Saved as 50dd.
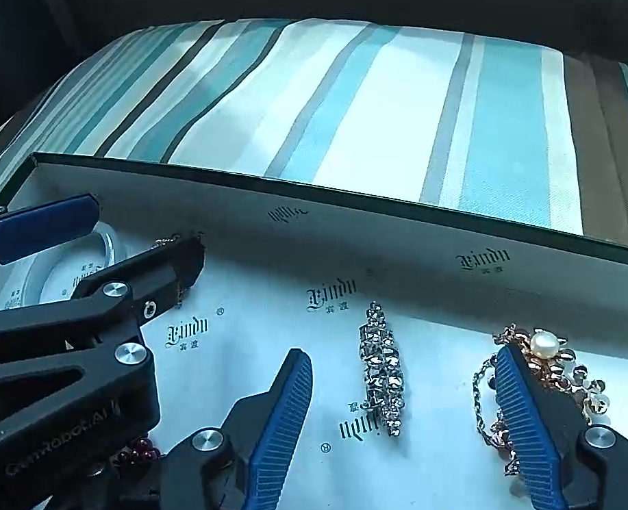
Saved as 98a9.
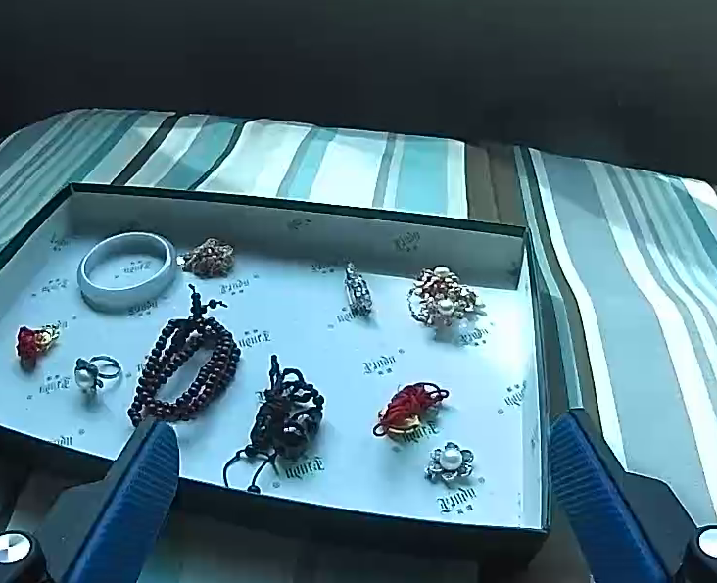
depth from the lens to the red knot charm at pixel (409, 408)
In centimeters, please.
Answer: 29.0 cm
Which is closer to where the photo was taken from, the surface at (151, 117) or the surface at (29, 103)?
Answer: The surface at (151, 117)
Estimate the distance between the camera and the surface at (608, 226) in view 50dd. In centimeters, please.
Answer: 15.8 cm
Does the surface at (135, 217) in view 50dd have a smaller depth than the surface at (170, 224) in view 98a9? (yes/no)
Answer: Yes
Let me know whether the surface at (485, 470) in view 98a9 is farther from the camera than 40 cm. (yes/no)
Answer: No
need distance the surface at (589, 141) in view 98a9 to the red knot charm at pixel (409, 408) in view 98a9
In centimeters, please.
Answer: 65.7 cm
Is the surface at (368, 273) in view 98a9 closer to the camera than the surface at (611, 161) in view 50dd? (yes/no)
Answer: No
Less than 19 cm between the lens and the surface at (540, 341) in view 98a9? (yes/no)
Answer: No
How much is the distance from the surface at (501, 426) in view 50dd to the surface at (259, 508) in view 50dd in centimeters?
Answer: 8.4 cm
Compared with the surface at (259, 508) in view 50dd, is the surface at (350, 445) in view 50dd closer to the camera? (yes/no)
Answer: No
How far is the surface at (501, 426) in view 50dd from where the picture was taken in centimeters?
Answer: 11.5 cm
